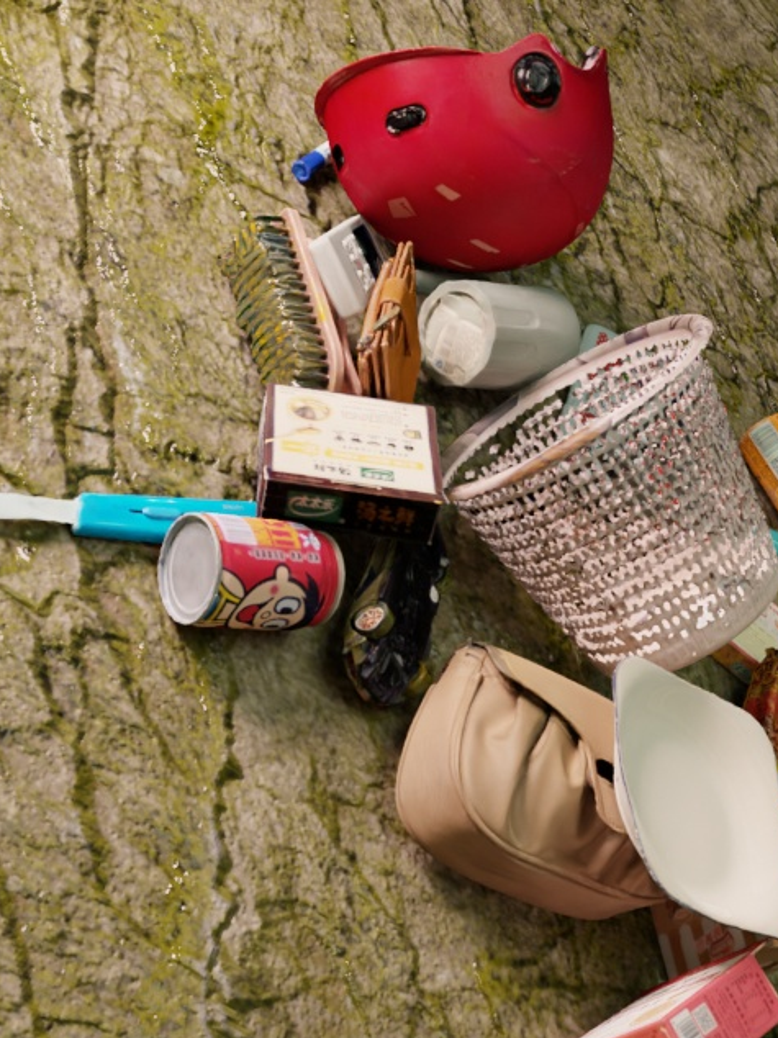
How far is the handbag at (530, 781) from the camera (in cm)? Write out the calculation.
Edge pixels: (529, 659), (529, 904)
Actual span: about 15.4 cm
Apparent span = 904 - 659 = 245 px
Focal length: about 1500 px
Distance = focal length * actual span / apparent span = 1500 * 15.4 / 245 = 94.3 cm
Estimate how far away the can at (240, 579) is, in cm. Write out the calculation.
Edge pixels: (158, 566), (344, 581)
Actual span: about 11.1 cm
Apparent span = sqrt((344 - 158)^2 + (581 - 566)^2) = 187 px
Distance = focal length * actual span / apparent span = 1500 * 11.1 / 187 = 89.0 cm
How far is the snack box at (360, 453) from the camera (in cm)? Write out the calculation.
Edge pixels: (258, 450), (440, 477)
Actual span: about 11.6 cm
Apparent span = sqrt((440 - 258)^2 + (477 - 450)^2) = 184 px
Distance = focal length * actual span / apparent span = 1500 * 11.6 / 184 = 94.6 cm
